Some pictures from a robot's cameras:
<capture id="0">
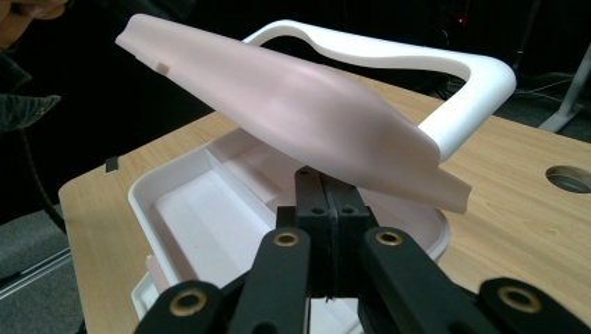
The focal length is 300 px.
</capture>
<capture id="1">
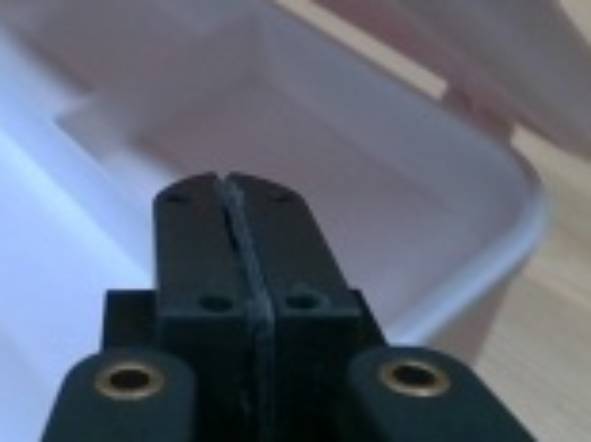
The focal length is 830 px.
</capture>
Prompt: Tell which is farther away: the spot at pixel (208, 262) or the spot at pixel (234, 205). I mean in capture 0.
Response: The spot at pixel (234, 205).

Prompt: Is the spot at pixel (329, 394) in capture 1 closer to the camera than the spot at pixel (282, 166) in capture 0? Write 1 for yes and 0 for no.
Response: 1

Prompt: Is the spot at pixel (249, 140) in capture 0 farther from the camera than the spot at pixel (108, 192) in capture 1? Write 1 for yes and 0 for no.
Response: 1

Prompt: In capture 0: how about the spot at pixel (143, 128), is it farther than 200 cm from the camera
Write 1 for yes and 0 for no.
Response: 0

